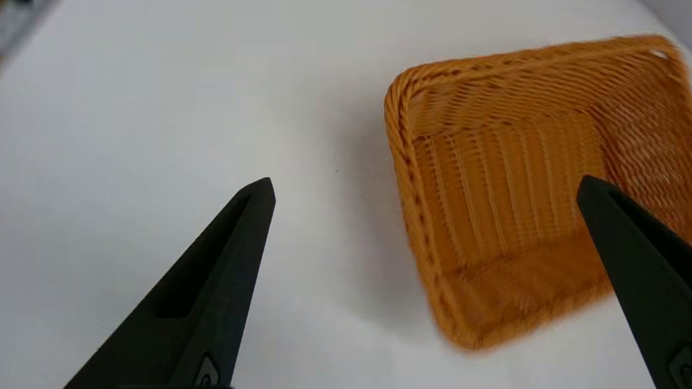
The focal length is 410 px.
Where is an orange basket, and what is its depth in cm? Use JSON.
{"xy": [514, 121], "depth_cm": 37.0}
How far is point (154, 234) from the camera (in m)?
0.275
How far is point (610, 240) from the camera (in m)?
0.105
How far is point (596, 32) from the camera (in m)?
0.429
